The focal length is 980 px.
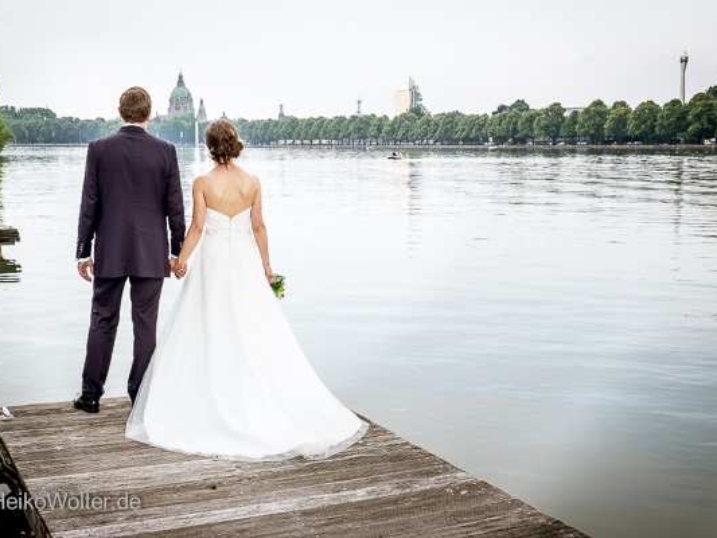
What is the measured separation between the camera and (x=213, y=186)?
6795mm

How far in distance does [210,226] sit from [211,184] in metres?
0.31

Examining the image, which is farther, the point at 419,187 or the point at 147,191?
the point at 419,187

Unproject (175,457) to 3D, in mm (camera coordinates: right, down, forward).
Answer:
(-1187, 1226, 6376)

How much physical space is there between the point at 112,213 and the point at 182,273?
65 cm

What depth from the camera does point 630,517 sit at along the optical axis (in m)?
7.66

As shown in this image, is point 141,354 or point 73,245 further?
point 73,245

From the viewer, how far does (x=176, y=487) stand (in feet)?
19.1

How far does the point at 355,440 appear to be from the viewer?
678cm

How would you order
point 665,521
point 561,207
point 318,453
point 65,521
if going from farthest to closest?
point 561,207, point 665,521, point 318,453, point 65,521

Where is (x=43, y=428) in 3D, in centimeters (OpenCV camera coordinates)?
(-225, 114, 701)

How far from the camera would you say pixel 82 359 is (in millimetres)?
12806

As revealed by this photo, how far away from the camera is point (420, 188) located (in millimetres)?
60462

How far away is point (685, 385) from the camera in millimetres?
11626

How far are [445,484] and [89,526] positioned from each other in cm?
208

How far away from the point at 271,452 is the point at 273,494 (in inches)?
27.9

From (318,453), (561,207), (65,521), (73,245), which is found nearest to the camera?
(65,521)

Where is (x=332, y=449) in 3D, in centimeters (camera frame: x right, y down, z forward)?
(-17, 120, 652)

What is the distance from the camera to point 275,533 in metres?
5.15

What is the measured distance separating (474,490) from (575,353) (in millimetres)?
7802

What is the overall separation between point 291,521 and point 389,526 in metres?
0.53

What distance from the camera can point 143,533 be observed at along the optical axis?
203 inches

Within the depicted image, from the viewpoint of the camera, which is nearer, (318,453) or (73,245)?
(318,453)
